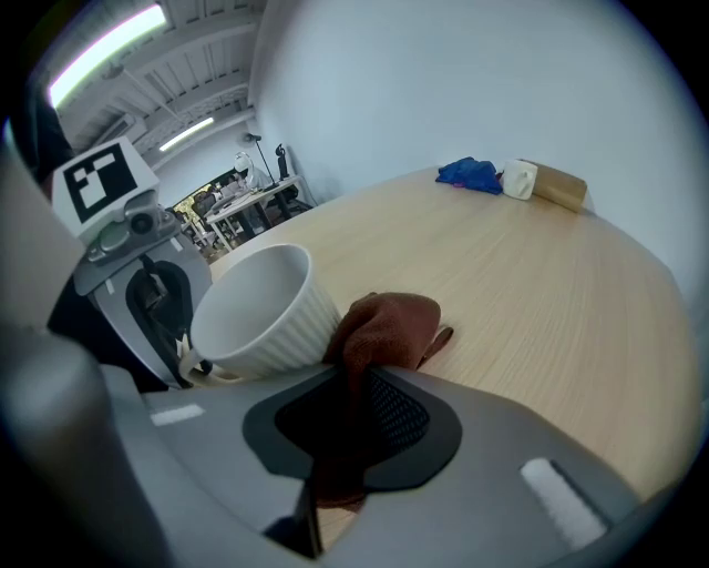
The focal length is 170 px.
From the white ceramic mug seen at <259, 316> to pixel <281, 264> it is 4.7 cm.
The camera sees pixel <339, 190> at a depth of 161.3 cm.
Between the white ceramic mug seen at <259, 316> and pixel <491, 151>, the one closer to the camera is the white ceramic mug seen at <259, 316>.
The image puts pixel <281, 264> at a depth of 12.3 cm.
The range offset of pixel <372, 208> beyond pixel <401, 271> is 17.7 cm.
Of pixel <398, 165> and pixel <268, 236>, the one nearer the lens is pixel <268, 236>.
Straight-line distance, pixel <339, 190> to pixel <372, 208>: 145.3 cm.
